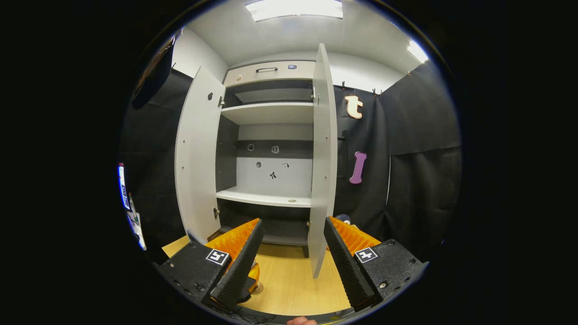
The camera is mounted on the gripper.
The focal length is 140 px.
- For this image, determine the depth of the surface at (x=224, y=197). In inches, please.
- Approximately 24.9 inches
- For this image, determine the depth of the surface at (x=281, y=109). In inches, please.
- Approximately 23.7 inches
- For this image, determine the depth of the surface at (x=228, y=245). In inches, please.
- Approximately 3.5 inches
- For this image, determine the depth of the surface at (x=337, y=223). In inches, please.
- Approximately 5.2 inches
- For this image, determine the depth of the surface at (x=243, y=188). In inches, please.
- Approximately 33.1 inches
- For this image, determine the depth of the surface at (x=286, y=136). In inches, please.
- Approximately 33.8 inches
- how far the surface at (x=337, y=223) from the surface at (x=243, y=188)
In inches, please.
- Approximately 31.1 inches
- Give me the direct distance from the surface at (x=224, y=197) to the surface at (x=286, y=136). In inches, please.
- Approximately 22.1 inches
